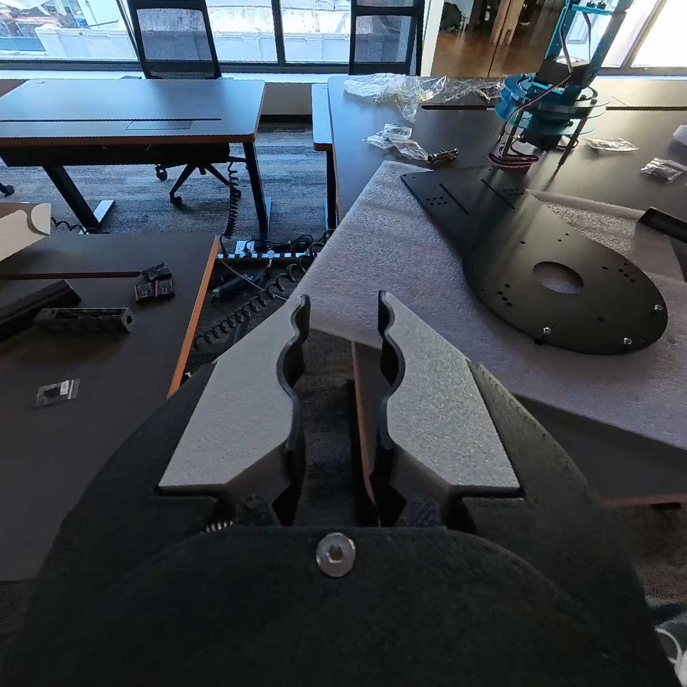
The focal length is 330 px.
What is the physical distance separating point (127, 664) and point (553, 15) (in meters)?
3.73

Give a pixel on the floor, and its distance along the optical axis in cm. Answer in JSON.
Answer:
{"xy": [204, 217], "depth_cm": 207.9}

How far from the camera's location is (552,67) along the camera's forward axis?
351mm

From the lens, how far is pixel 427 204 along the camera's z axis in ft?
1.12

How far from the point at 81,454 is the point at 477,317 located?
627 millimetres

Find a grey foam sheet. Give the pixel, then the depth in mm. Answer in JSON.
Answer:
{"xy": [399, 257], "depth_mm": 295}

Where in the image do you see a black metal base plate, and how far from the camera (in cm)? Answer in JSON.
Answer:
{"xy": [547, 278], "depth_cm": 28.0}

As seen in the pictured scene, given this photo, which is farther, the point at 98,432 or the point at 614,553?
the point at 98,432

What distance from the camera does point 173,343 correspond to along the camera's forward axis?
669mm

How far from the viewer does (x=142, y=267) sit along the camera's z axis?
2.632ft

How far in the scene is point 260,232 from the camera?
201.0cm

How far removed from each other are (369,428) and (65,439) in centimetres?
59.2

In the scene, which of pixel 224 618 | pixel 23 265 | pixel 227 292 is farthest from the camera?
pixel 227 292

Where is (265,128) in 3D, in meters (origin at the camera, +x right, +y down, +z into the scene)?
(-0.714, -2.000, 2.929)

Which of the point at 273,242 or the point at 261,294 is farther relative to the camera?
the point at 273,242

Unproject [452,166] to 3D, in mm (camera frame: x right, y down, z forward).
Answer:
(142, -229, 407)

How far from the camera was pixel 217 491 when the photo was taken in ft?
0.21

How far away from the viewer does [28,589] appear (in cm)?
99.9

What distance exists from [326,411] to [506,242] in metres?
1.12

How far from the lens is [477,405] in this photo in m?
0.08
